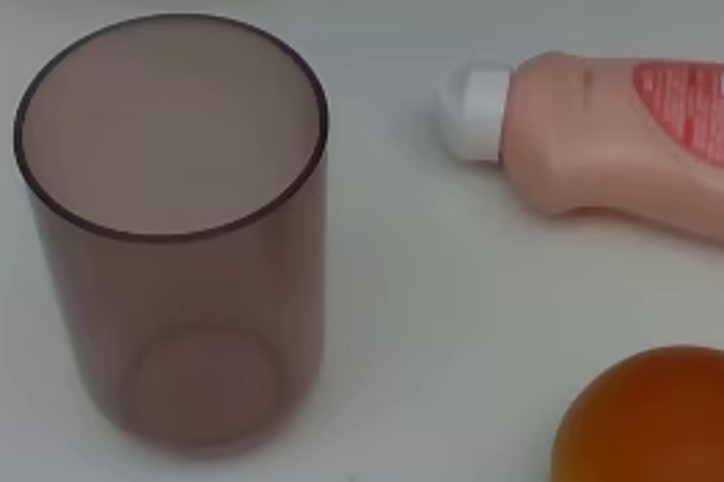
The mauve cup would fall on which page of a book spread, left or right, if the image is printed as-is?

Left.

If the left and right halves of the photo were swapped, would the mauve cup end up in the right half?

Yes.

